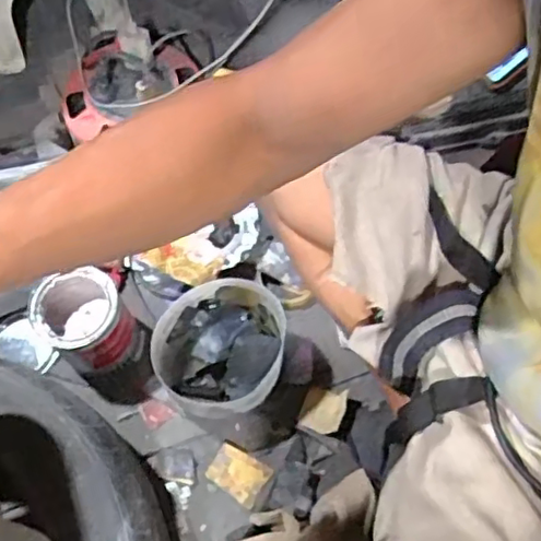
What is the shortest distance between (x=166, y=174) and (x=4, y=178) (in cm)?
48.2

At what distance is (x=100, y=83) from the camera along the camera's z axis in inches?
36.40

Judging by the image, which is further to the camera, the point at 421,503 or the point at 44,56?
the point at 44,56

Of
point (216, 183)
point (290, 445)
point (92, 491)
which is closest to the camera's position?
point (216, 183)

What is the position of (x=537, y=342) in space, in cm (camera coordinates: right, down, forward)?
(17.1, 4.6, 42.9)

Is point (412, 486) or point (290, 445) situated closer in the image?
point (412, 486)

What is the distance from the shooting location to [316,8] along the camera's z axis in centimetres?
109.8

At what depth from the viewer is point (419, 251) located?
592 millimetres

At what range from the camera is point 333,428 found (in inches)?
32.15

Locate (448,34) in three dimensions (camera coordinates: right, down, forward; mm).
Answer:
(84, -112, 322)

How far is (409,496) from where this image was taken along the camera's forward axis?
1.669ft

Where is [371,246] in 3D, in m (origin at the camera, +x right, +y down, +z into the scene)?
(0.096, -0.023, 0.643)

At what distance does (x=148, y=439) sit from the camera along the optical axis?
83.0 cm

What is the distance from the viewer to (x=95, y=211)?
377 millimetres

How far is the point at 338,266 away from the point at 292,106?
0.956 feet

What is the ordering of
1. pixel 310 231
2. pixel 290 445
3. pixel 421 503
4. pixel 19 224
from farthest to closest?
pixel 290 445 → pixel 310 231 → pixel 421 503 → pixel 19 224

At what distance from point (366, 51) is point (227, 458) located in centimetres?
58.6

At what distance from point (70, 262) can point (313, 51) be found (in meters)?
0.19

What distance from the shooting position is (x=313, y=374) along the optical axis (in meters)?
0.86

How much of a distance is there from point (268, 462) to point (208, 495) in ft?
0.27

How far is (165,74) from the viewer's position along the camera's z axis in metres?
0.94

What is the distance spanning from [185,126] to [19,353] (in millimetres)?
594

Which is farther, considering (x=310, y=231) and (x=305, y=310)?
(x=305, y=310)
